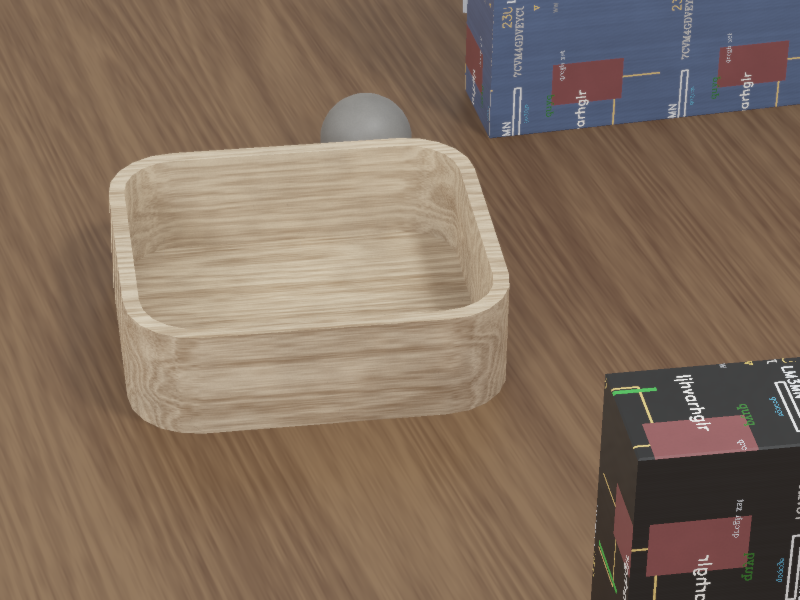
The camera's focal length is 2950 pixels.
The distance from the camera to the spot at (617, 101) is 1.7 m.
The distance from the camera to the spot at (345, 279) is 1.6 m.
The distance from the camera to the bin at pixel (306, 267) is 1.6 m.
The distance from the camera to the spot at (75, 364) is 1.5 m.
